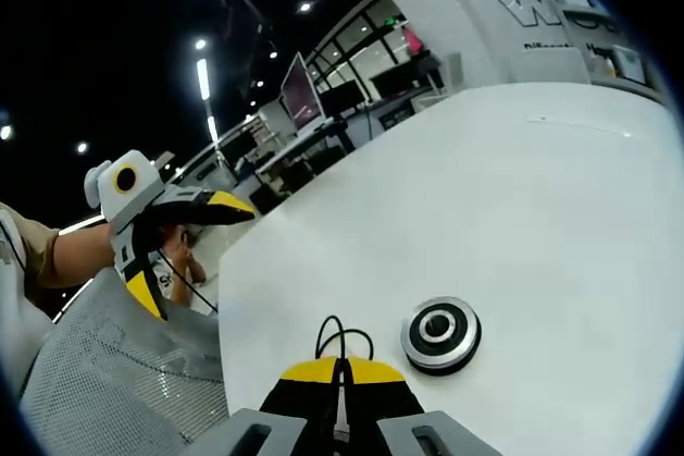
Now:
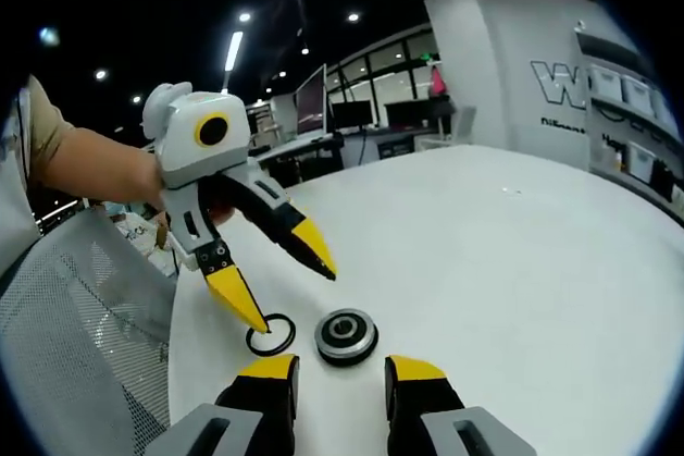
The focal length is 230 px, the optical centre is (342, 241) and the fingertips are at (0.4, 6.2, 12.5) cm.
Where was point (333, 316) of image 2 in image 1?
[419, 312]
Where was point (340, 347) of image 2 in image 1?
[441, 354]
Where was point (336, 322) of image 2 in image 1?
[426, 320]
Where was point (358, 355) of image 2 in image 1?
[462, 359]
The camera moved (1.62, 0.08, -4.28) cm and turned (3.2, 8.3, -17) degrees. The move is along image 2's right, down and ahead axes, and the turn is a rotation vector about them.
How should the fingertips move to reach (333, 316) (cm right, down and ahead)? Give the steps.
Match in image 1: (419, 312)
Lens distortion: too large to triangulate
Depth ≈ 16.2 cm
Right of the camera = (x − centre x) × depth ÷ focal length = (333 − 342) × 16.2 ÷ 230 = -0.6 cm
Down from the camera = (y − centre y) × depth ÷ focal length = (316 − 241) × 16.2 ÷ 230 = 5.3 cm
Offset = (right, down, depth) − fingertips = (-0.6, 5.3, 16.2) − (0.4, 6.2, 12.5) = (-1.0, -0.9, 3.7) cm
Would closing now pinch that exact spot? no
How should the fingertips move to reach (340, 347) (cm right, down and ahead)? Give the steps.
Match in image 1: (441, 354)
Lens distortion: too large to triangulate
Depth ≈ 13.8 cm
Right of the camera ≈ -0.1 cm
Down from the camera ≈ 6.8 cm
Offset = (right, down, depth) − fingertips = (-0.1, 6.8, 13.8) − (0.4, 6.2, 12.5) = (-0.5, 0.6, 1.3) cm
Would closing now pinch that exact spot? maybe
